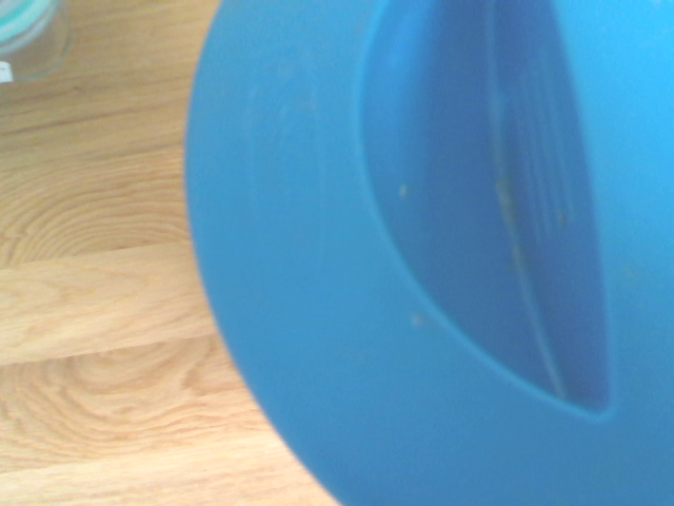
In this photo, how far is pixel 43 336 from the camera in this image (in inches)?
12.82

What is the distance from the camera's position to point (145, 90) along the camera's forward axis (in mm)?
357

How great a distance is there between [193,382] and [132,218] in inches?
3.64

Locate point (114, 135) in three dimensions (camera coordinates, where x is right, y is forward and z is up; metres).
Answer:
(-0.122, 0.350, 0.061)

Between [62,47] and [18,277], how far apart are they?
13.0cm

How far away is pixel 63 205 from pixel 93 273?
0.135ft

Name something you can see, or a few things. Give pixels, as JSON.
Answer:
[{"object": "blue lid", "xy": [421, 265]}]

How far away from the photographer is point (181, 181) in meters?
0.346

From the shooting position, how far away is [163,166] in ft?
1.140

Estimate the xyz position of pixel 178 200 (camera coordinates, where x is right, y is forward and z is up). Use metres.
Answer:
(-0.086, 0.343, 0.025)

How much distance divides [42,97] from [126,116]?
0.047 meters

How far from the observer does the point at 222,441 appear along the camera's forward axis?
1.042ft

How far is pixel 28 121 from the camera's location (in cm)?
35.1

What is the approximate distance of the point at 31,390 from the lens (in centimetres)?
32.0

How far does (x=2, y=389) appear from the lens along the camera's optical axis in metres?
0.319
